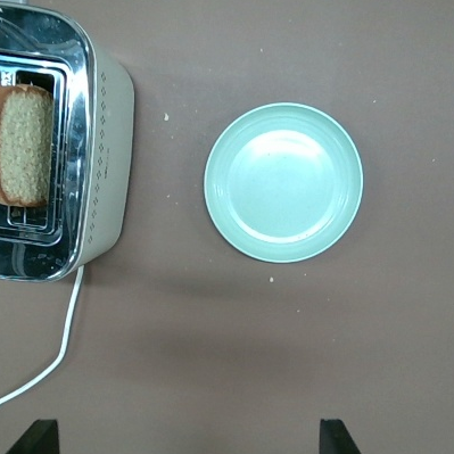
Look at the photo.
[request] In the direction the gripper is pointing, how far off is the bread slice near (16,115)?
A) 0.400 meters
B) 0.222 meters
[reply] B) 0.222 meters
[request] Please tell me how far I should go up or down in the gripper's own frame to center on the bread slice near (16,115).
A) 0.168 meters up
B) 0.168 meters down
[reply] A) 0.168 meters up
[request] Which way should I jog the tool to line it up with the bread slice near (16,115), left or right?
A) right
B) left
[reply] B) left
